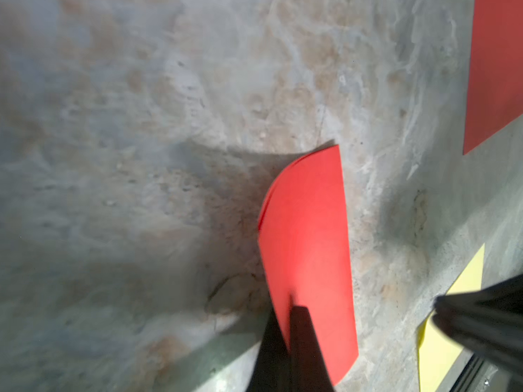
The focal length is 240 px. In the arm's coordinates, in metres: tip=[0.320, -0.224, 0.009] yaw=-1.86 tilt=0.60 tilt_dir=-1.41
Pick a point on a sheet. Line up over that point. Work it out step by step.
Sheet: pixel (305, 240)
Spot straight below the gripper: (281, 309)
Error right in the picture ≈ 0.009 m
Error up in the picture ≈ 0.028 m
Picture right, in the arm's axes = (cos(yaw), sin(yaw)) = (cos(-1.86), sin(-1.86)) = (-0.285, -0.958)
Picture up, in the arm's axes = (-sin(yaw), cos(yaw)) = (0.958, -0.285)
Move = error right × picture right + error up × picture up = 0.009 × (-0.285, -0.958) + 0.028 × (0.958, -0.285) = (0.024, -0.017) m
Goal = tip + move = (0.320, -0.224) + (0.024, -0.017) = (0.344, -0.241) m
Length of the move = √(0.024² + (-0.017)²) = 0.029 m
Lined up already (within 0.02 m)? 0.029 ≥ 0.02, so no
